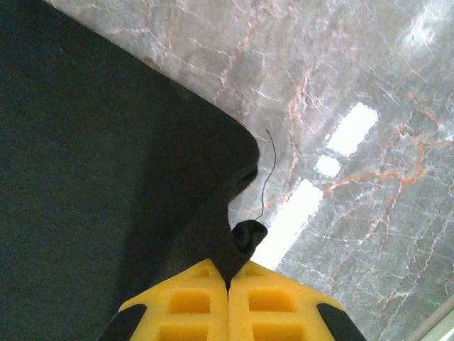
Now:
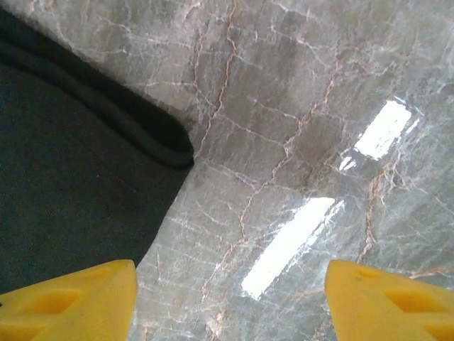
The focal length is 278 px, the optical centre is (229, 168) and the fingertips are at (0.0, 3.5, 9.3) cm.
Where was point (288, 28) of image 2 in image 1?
out of view
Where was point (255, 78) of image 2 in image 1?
[192, 23]
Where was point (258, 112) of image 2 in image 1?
[198, 50]
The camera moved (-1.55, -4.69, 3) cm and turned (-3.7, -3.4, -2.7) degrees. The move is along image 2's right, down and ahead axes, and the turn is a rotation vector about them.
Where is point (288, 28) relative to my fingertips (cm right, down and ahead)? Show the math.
Match in image 1: out of view, so can't triangulate
Estimated depth ≈ 9.2 cm
Right of the camera = (x - centre x) · depth / focal length = (288 - 229) · 9.2 / 278 = 2.0 cm
Down from the camera = (y - centre y) · depth / focal length = (28 - 168) · 9.2 / 278 = -4.6 cm
Offset = (right, down, depth) - fingertips = (2.0, -4.6, 9.2) - (0.0, 3.5, 9.3) = (2.0, -8.1, -0.1) cm
If I closed now, would that point be between the fingertips? no
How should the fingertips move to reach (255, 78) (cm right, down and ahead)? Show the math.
Match in image 1: (192, 23)
Lens distortion: small
With the camera's turn undone = (192, 23) rotated by (3.7, 3.4, 2.7) degrees = (215, -1)
Parallax in y = -1 - 78 = -79 px
Pixels from centre = -1 - 168 = -169 px
Depth = (focal length · move down - pixels from centre · move ahead) / parallax = (278 · (-4.69) - (-169) · 3) / (-79) = (-1303.82 - (-507)) / (-79) = -796.82 / (-79) = 10.1 cm
Right of the camera = (x - centre x) · depth / focal length = (255 - 229) · 10.1 / 278 = 0.9 cm
Down from the camera = (y - centre y) · depth / focal length = (78 - 168) · 10.1 / 278 = -3.3 cm
Offset = (right, down, depth) - fingertips = (0.9, -3.3, 10.1) - (0.0, 3.5, 9.3) = (0.9, -6.8, 0.8) cm
If I closed now, would that point be between the fingertips? no
